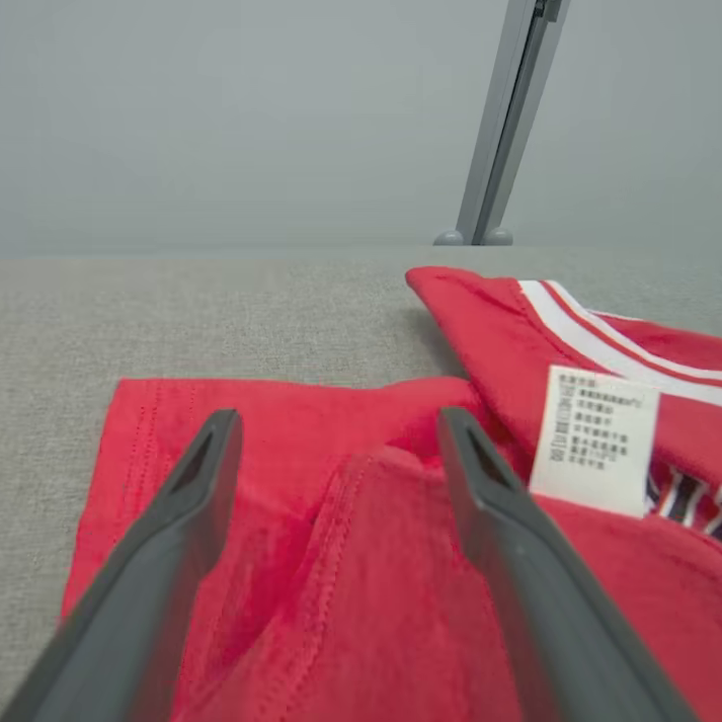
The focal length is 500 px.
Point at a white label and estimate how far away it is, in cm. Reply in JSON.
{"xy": [600, 408], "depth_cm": 12.0}
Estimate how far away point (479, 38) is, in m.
0.49
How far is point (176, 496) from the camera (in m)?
0.08
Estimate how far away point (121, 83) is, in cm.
45.6
